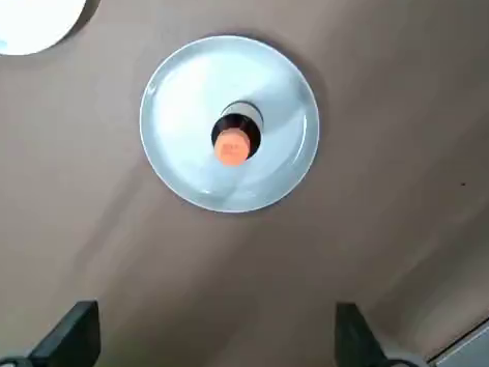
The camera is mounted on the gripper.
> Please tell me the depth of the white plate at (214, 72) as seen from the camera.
Somewhere near 40.3 cm.
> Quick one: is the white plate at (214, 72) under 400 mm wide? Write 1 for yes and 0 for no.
1
